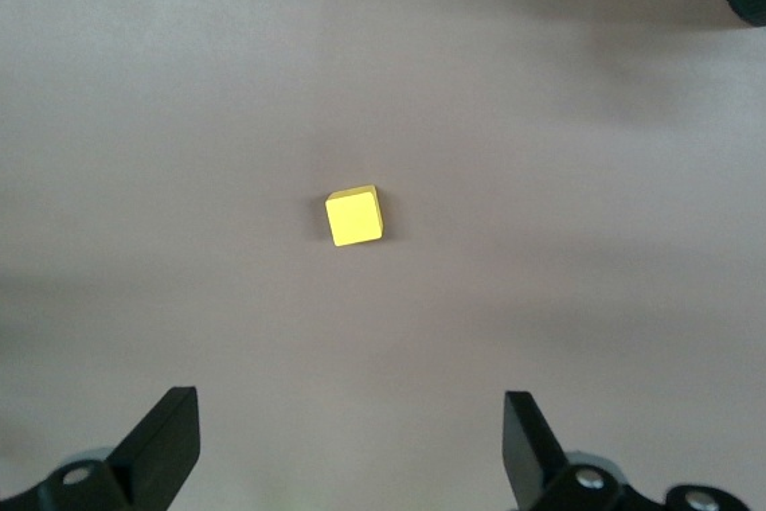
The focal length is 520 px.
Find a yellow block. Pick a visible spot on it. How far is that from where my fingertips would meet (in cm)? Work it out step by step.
Where the fingertips would meet: pixel (356, 404), depth ≈ 16.4 cm
Yellow block: pixel (355, 214), depth ≈ 52.7 cm
Forward = object depth − fingertip depth = 52.7 − 16.4 = 36.3 cm
Right of the fingertips ≈ -2.5 cm
Down from the fingertips ≈ -6.0 cm
Distance = √(forward² + right² + down²) = √(36.3² + (-2.5)² + (-6.0)²) = 36.9 cm
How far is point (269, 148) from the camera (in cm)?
56.3
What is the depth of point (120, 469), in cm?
11.3
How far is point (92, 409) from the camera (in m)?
0.635
